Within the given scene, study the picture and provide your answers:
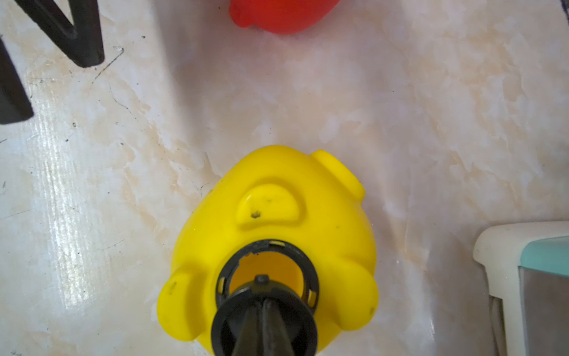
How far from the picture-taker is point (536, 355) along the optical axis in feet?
0.696

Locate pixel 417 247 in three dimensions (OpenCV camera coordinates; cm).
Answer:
(11.7, 5.7, 24.9)

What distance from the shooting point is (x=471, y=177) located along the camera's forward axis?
0.269 m

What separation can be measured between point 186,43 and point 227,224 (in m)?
0.165

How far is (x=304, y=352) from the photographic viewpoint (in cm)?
9.6

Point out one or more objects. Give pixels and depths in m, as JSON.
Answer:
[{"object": "yellow piggy bank", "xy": [274, 185], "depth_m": 0.111}, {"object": "marbled bench", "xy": [18, 227], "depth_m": 0.173}]

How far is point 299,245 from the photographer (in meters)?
0.120

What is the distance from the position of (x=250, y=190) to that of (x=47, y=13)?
0.120m

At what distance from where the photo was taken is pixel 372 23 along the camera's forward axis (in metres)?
0.256

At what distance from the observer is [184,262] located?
0.394ft

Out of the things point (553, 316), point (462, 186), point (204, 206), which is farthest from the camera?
point (462, 186)

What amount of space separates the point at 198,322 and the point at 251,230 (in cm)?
4.4

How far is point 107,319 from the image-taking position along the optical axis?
0.602 feet

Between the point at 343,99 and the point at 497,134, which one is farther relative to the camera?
the point at 497,134

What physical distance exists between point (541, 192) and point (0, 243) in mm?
469

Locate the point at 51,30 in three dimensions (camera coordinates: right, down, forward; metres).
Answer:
(-0.110, -0.065, 0.113)

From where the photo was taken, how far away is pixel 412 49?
0.265 metres

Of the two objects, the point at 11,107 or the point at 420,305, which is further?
the point at 420,305
